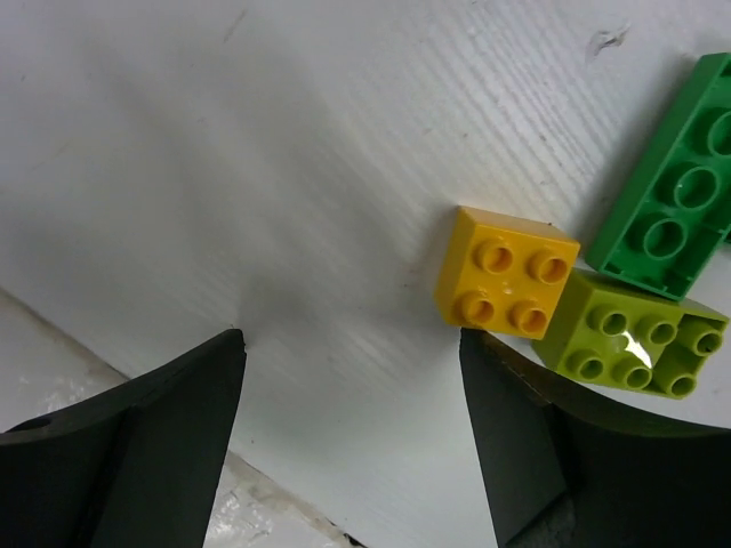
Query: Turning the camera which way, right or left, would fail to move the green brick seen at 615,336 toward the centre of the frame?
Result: Left
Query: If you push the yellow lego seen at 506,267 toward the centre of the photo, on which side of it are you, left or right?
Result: Right
